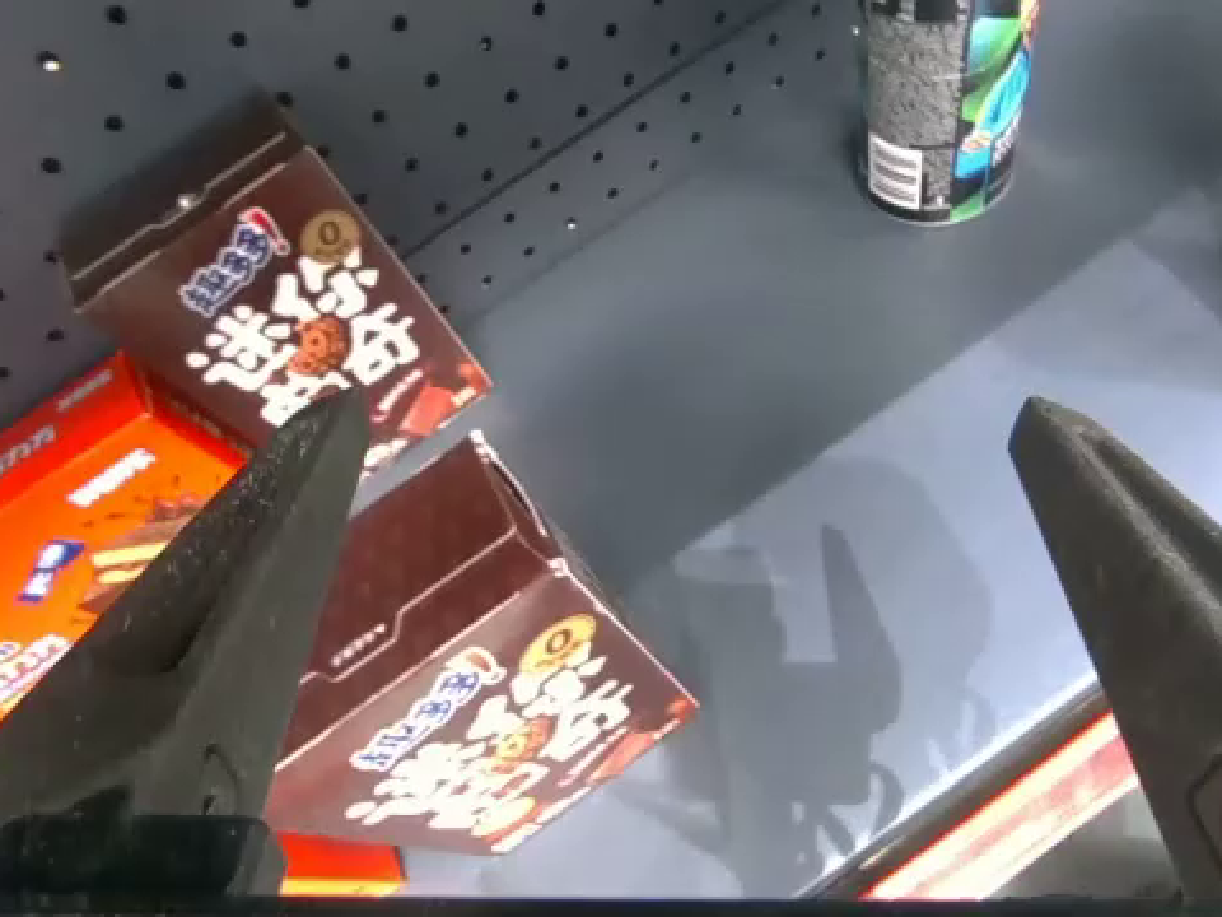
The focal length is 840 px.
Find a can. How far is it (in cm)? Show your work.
Pixel: (943, 47)
Endpoints: (864, 112), (1022, 112)
Span in the image = 1022 - 864 = 158 px
Physical span: about 6.0 cm
Depth = focal length * physical span / span in the image = 840 * 6.0 / 158 = 31.9 cm
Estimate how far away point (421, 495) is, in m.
0.192
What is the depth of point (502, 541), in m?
0.180
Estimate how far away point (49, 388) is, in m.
0.333
